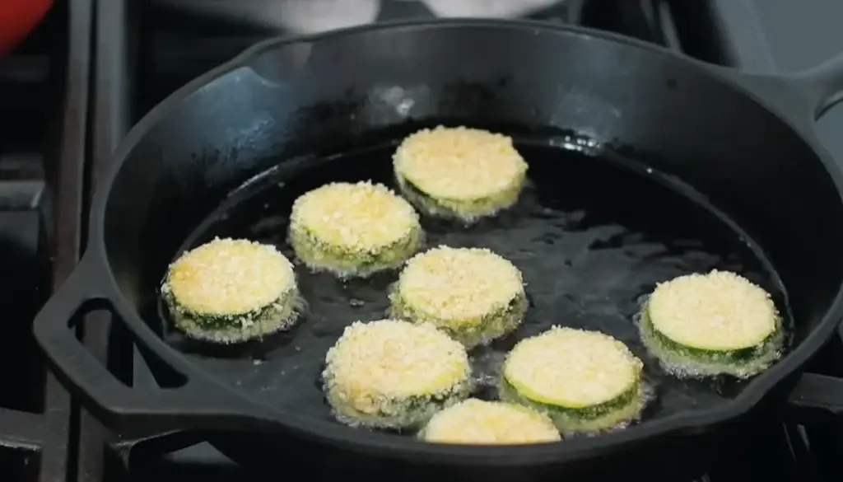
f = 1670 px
Any idea how wide the round zucchini round located at 393,375 is? Use inches. Digits only.
2
Figure out whether the skillet handle located at 109,387 or the round zucchini round located at 393,375 is nearer the camera.
skillet handle
